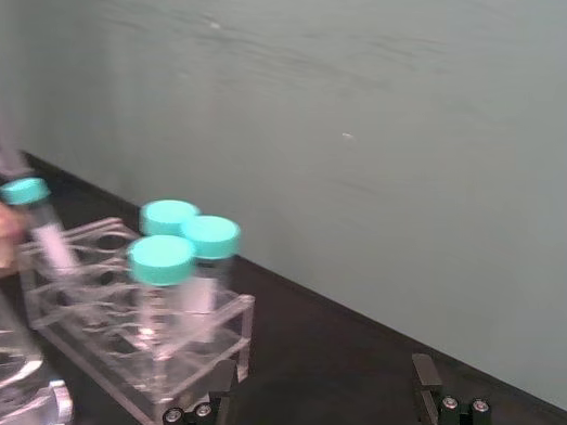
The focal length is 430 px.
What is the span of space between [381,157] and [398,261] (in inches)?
7.87

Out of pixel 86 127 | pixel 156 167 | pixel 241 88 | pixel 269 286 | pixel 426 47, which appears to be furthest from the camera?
pixel 86 127

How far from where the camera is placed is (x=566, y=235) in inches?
23.94

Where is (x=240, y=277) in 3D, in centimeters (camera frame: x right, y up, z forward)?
(-4.4, -6.6, 43.9)

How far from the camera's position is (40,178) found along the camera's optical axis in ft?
1.95

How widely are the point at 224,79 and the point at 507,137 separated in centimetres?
54.3

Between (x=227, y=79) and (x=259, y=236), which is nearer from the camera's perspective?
(x=227, y=79)

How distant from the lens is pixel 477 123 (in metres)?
0.63

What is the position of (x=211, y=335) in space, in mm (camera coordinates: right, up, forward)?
(-47, -82, 284)

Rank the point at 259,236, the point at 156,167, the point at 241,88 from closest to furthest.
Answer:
the point at 241,88 → the point at 259,236 → the point at 156,167

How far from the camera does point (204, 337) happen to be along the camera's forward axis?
0.917ft

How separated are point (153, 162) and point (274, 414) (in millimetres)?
895

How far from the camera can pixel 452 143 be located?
66.1cm

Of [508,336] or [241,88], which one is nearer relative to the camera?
[508,336]

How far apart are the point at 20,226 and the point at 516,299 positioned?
70.5 centimetres

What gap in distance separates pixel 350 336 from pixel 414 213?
415 millimetres

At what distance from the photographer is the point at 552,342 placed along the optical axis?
679 millimetres

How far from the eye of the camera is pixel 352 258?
2.766 feet

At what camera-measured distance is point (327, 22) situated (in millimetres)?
716

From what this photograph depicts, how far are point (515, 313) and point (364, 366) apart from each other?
0.48 meters

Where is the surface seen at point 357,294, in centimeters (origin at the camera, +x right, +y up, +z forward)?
(15.2, -16.9, 87.1)

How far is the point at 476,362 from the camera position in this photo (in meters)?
0.78
